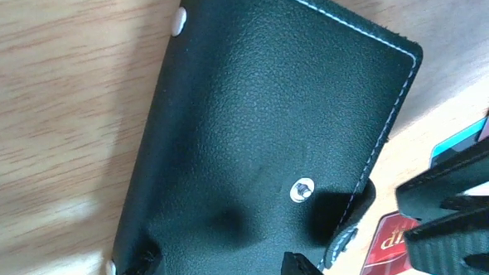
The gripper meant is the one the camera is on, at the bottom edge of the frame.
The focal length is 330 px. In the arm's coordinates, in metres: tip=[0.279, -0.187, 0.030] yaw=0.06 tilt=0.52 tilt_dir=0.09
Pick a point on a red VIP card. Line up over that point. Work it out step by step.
Red VIP card: pixel (386, 261)
Where the gripper would land: (214, 258)
Gap right in the image ≈ 0.127 m
Gap up in the image ≈ -0.071 m
Image right, in the arm's axes = (cos(yaw), sin(yaw)) = (cos(0.06), sin(0.06)) = (0.998, 0.060)
Image up, in the arm's axes = (-sin(yaw), cos(yaw)) = (-0.060, 0.998)
Move = gap right × image right + gap up × image up = 0.127 × (0.998, 0.060) + (-0.071) × (-0.060, 0.998) = (0.131, -0.063) m
Goal = tip + move = (0.279, -0.187) + (0.131, -0.063) = (0.410, -0.250) m
Distance to move = √(0.131² + (-0.063)²) = 0.145 m
Lined up already (within 0.02 m)? 0.145 ≥ 0.02, so no
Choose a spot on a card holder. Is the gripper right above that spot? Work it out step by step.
Card holder: pixel (282, 89)
Where the gripper would land: (214, 258)
Gap right in the image ≈ 0.019 m
Gap up in the image ≈ 0.051 m
Image right, in the arm's axes = (cos(yaw), sin(yaw)) = (cos(0.06), sin(0.06)) = (0.998, 0.060)
Image up, in the arm's axes = (-sin(yaw), cos(yaw)) = (-0.060, 0.998)
Move = gap right × image right + gap up × image up = 0.019 × (0.998, 0.060) + 0.051 × (-0.060, 0.998) = (0.016, 0.052) m
Goal = tip + move = (0.279, -0.187) + (0.016, 0.052) = (0.295, -0.135) m
Distance to move = √(0.016² + 0.052²) = 0.054 m
Lined up (within 0.02 m)? 0.054 ≥ 0.02, so no
